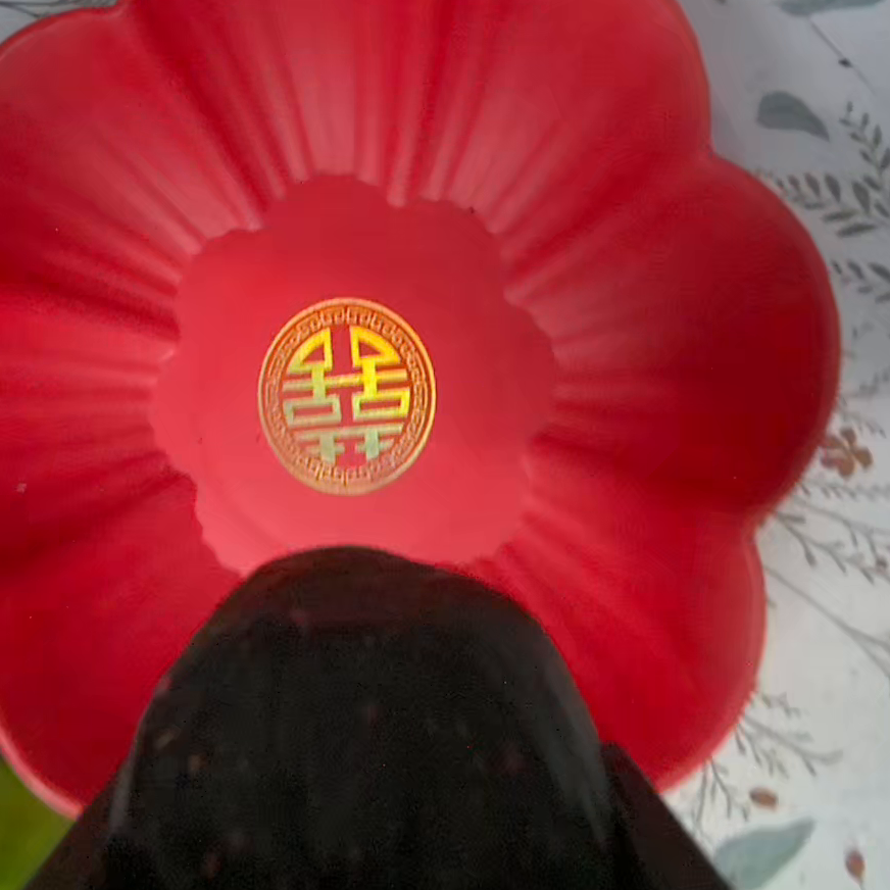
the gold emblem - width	2.3 inches
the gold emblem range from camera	9.0 inches
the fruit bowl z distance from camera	8.9 inches
